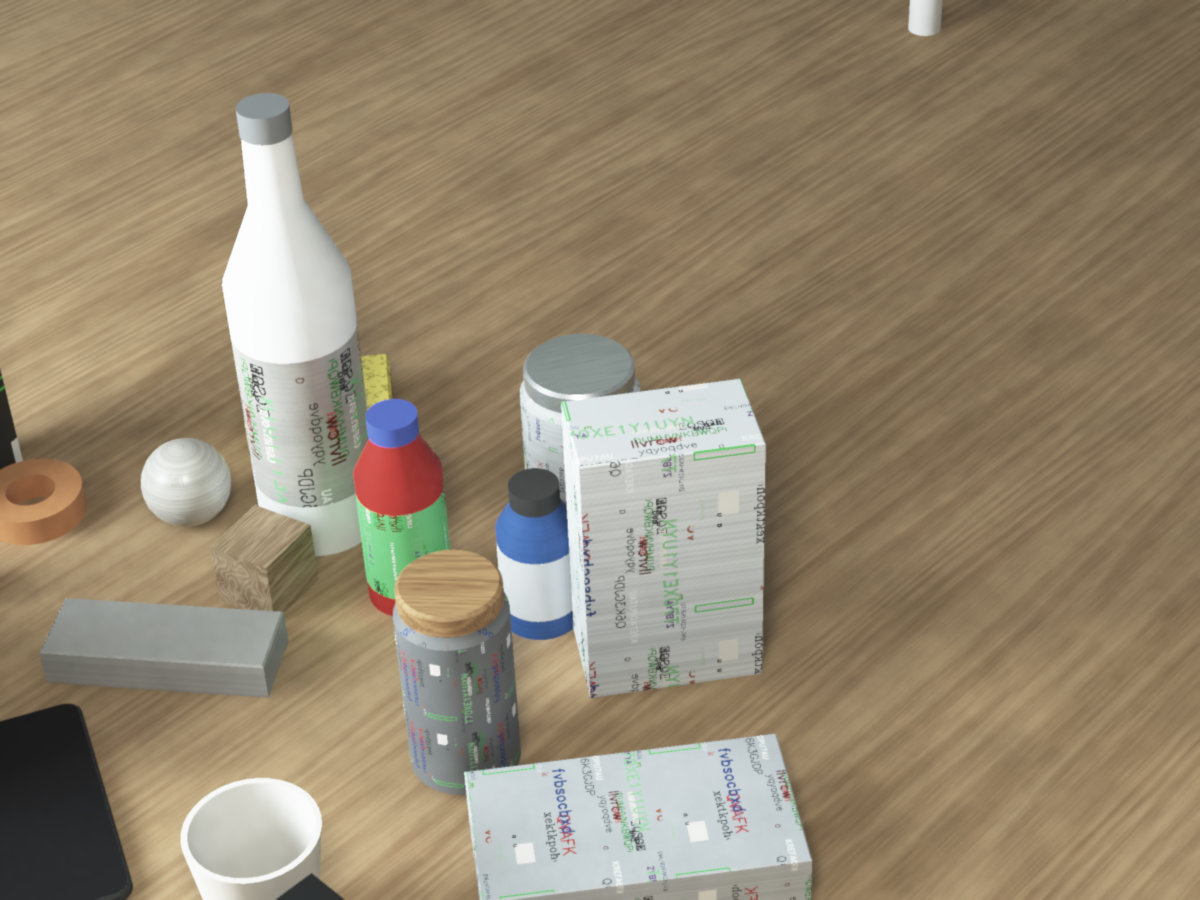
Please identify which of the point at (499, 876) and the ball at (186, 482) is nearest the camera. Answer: The point at (499, 876) is closer to the camera.
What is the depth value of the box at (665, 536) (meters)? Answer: I'd say 1.23 m.
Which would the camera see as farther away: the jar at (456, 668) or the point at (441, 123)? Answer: The point at (441, 123), I'd say.
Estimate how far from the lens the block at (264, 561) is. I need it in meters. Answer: I'd estimate 1.34 m.
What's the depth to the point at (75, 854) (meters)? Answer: Somewhere near 1.20 m.
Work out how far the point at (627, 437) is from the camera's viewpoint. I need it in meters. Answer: Roughly 1.21 m from the viewpoint.
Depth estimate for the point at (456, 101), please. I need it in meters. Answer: Its depth is about 1.87 m.
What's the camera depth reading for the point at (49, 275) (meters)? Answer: Estimated at 1.68 m.
